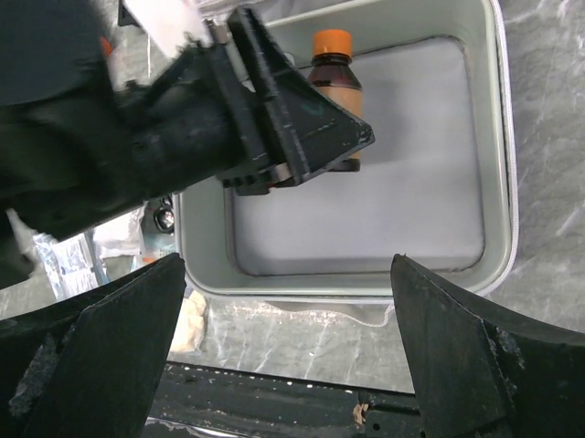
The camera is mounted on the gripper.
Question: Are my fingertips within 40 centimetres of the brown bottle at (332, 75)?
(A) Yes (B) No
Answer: (A) Yes

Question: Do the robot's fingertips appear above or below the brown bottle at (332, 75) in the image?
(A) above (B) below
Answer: (B) below

